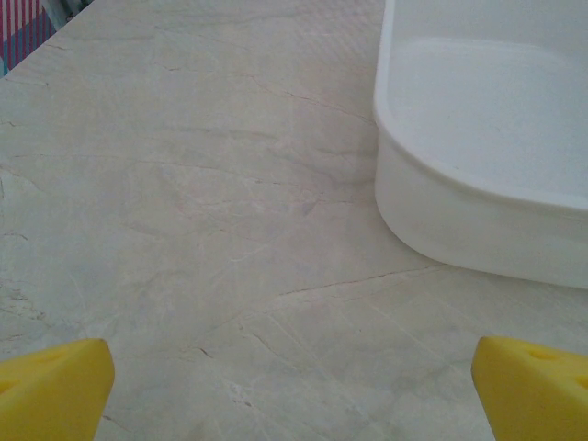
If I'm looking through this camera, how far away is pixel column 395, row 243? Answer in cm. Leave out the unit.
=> 17.9
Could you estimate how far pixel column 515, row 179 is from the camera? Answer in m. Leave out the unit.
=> 0.199
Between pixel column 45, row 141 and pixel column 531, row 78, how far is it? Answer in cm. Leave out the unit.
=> 34.1
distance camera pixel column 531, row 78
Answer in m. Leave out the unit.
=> 0.261
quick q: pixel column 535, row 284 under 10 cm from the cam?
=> No
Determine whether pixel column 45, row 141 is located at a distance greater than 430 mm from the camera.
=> No
